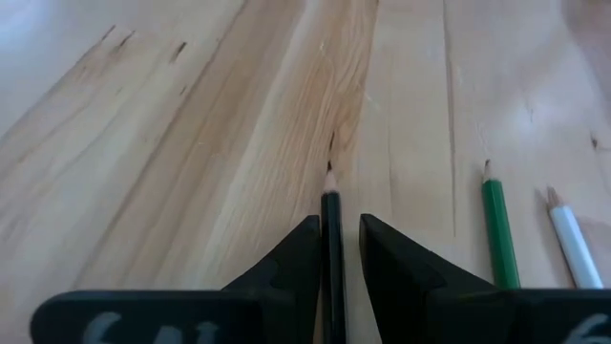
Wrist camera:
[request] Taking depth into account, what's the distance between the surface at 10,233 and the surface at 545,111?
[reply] 22.4cm
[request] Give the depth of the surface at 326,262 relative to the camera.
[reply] 9.5cm
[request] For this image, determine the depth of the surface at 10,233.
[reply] 9.4cm
